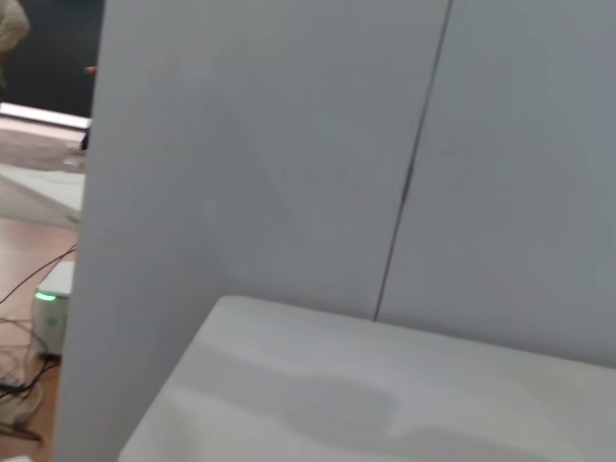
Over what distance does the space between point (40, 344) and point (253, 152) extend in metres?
1.312

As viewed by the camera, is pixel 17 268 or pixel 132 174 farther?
pixel 17 268

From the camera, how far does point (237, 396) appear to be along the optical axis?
502 mm

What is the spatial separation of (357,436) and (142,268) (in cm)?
39.2

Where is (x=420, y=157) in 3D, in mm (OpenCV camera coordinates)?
(134, -87, 727)

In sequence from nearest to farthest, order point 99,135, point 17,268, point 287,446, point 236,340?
point 287,446 < point 236,340 < point 99,135 < point 17,268

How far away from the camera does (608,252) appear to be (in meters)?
0.752

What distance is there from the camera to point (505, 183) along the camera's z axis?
0.734 m

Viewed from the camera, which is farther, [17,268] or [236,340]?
[17,268]

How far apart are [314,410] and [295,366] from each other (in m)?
0.080

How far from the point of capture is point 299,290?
0.769 metres

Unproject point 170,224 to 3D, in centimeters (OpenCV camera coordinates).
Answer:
(-16.7, -0.8, 75.2)

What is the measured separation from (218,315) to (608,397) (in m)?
0.437

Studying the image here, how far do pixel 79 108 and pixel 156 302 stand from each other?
4.115 m

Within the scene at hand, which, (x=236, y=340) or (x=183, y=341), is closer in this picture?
(x=236, y=340)

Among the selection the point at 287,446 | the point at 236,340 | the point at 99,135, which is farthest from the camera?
the point at 99,135

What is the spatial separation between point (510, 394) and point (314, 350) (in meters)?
0.204

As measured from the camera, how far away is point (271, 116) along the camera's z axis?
0.720 m

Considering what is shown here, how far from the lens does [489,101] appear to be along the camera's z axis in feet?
2.333

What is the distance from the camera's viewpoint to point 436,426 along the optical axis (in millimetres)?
525

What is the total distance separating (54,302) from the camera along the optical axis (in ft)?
5.684

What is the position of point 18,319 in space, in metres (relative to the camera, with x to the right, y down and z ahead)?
(-0.879, 0.270, 1.903)

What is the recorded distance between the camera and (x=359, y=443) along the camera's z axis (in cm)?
47.0
